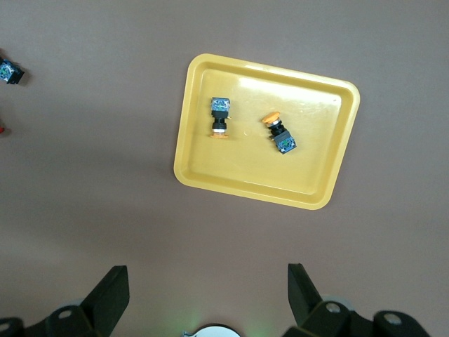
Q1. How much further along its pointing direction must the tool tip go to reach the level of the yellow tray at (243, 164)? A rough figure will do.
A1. Approx. 0.42m.

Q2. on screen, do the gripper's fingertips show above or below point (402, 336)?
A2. Above.

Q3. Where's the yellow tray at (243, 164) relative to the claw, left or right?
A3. Right.

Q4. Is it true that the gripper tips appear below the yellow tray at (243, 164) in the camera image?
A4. Yes.

